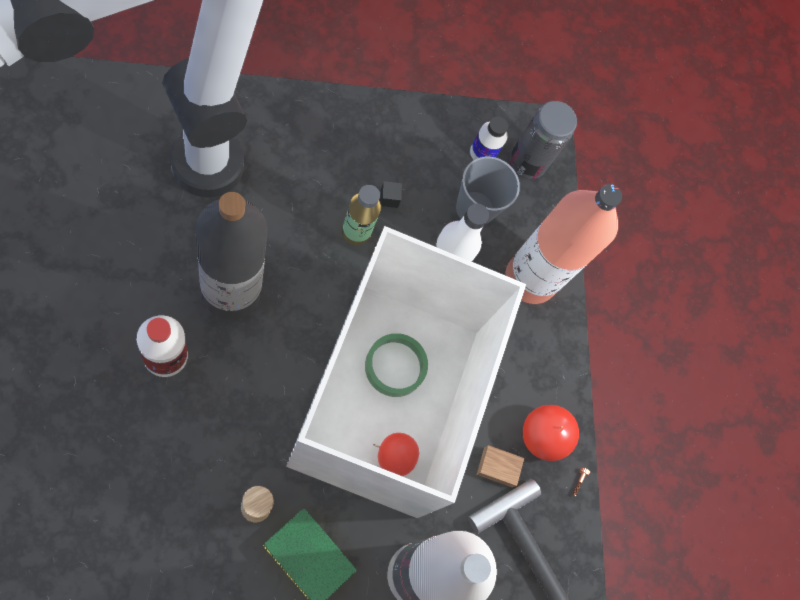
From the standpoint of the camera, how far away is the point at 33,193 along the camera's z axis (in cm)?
130.4

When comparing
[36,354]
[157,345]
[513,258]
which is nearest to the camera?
[157,345]

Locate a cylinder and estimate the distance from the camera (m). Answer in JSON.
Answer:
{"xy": [257, 504], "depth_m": 1.147}

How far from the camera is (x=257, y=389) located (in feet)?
4.178

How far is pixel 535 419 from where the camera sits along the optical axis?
127.2 cm

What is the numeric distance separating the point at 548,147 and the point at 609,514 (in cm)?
108.9

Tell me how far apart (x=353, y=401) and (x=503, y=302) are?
264mm

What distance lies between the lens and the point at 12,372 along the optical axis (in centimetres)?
121.9

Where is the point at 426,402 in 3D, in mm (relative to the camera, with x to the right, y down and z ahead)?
(39, 152, 1310)

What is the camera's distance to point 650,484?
214.7 centimetres

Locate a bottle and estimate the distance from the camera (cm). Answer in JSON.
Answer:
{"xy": [443, 569], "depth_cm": 98.1}

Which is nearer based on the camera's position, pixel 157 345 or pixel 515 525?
pixel 157 345

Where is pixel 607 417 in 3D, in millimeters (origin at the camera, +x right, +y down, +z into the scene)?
(511, 289, 2182)

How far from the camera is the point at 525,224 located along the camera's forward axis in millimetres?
1438

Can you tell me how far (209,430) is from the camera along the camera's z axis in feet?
4.078

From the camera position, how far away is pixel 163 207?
4.376ft

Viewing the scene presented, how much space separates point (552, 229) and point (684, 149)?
4.728 feet

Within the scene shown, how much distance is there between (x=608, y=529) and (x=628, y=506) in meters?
0.077

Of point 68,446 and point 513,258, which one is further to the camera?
point 513,258
